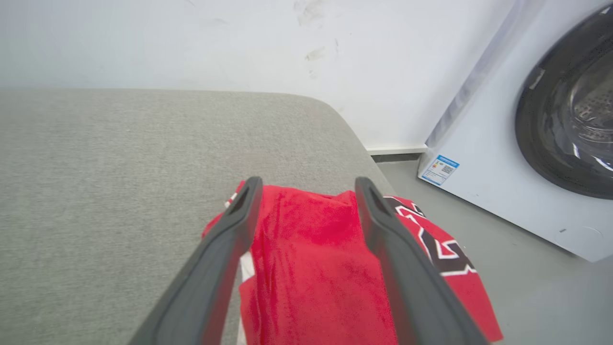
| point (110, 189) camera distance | 20.0 cm |
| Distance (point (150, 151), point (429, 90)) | 72.9 cm |
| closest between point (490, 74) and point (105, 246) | point (105, 246) |
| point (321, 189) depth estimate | 25.7 cm |
